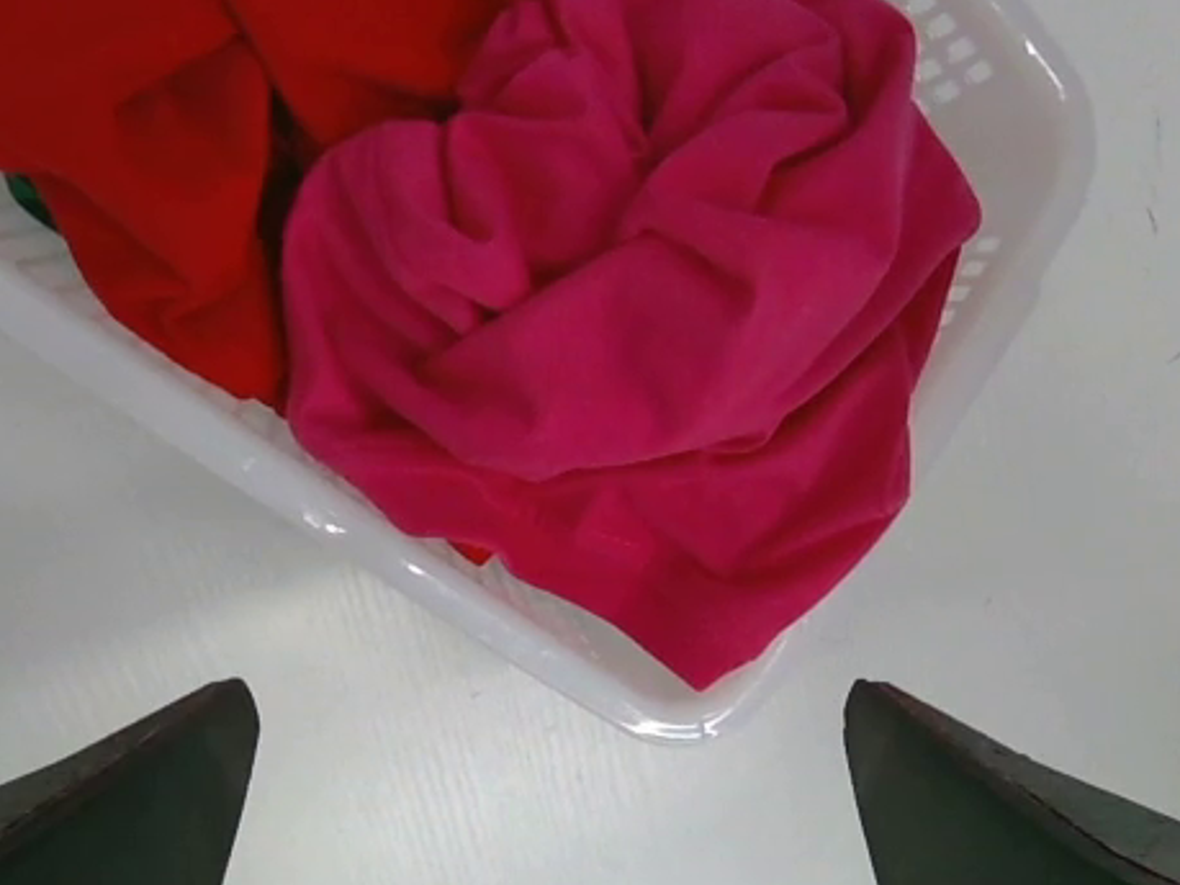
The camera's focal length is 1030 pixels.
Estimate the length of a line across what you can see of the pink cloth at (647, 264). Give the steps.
Actual size ≈ 17.0 cm
Opposite edges: (384, 124), (908, 404)
Apparent size = √((908 − 384)² + (404 − 124)²) = 594 px
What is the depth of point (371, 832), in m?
0.40
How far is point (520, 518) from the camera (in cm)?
30.7
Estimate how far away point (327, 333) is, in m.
0.27
